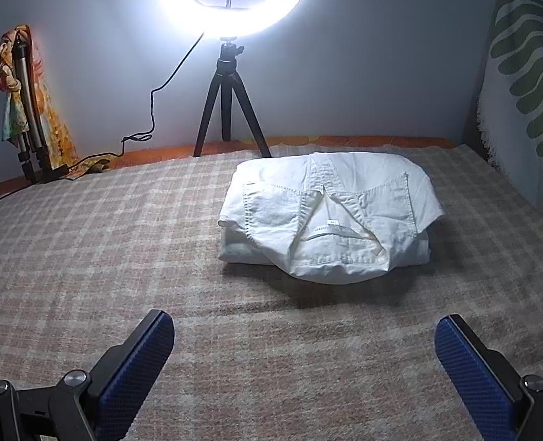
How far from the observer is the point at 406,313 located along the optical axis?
293mm

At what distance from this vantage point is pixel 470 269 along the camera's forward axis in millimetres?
334

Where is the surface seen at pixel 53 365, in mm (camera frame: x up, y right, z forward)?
(-146, -227, 246)

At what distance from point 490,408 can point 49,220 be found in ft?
1.91

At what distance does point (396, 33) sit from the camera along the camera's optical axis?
1.688 ft

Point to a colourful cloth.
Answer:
(14,115)

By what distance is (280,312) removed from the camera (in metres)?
0.30

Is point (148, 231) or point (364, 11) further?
point (364, 11)

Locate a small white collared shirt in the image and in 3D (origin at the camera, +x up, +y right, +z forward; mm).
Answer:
(330, 219), at (1, 69, 371)

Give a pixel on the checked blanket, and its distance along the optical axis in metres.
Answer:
[93,255], 0.373 metres

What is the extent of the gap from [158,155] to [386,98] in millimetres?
484

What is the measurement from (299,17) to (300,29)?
0.078 feet

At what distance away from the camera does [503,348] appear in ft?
0.79

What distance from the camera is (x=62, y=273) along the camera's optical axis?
1.135 feet

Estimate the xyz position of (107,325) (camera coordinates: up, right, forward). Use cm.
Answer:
(-10.8, -17.2, 28.8)

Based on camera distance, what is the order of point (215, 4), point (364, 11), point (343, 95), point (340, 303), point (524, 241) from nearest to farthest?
1. point (340, 303)
2. point (524, 241)
3. point (215, 4)
4. point (364, 11)
5. point (343, 95)

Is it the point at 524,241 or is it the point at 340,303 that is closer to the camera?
the point at 340,303

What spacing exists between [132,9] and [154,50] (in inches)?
3.88

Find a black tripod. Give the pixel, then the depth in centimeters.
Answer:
[226, 104], 56.5 centimeters

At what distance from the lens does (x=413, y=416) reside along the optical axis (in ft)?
0.68

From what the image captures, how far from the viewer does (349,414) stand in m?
0.22
